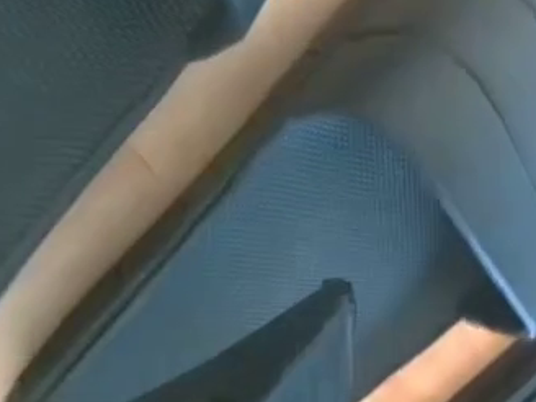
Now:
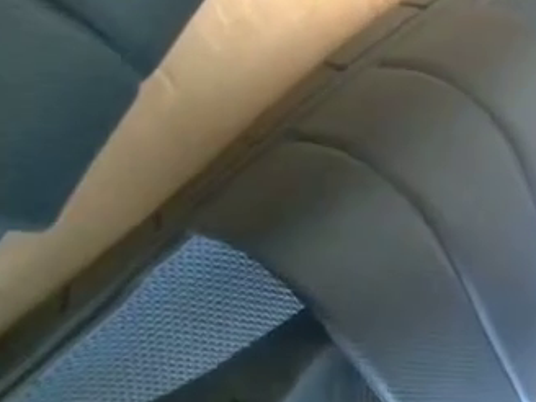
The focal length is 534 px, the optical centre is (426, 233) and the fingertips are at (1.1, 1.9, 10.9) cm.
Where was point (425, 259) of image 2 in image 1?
[489, 123]
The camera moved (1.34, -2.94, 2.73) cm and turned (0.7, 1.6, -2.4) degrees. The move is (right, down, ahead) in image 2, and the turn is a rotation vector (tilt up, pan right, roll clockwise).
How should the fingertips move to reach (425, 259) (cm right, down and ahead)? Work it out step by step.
In image 1: (489, 123)
Lens distortion: small
Without the rotation = (489, 123) rotated by (-0.7, -1.6, 2.4) degrees = (478, 133)
Shift in y = 133 − 259 = -126 px
Pixels from centre = 133 − 233 = -100 px
Depth = (focal length × move down − pixels from centre × move ahead) / shift = (534 × (-2.94) − (-100) × 2.73) / (-126) = (-1569.96 − (-273)) / (-126) = -1296.96 / (-126) = 10.3 cm
Right of the camera = (x − centre x) × depth / focal length = (425 − 426) × 10.3 / 534 = 0.0 cm
Down from the camera = (y − centre y) × depth / focal length = (259 − 233) × 10.3 / 534 = 0.5 cm
Offset = (right, down, depth) − fingertips = (0.0, 0.5, 10.3) − (1.1, 1.9, 10.9) = (-1.1, -1.4, -0.6) cm
Would closing now pinch that exact spot? maybe
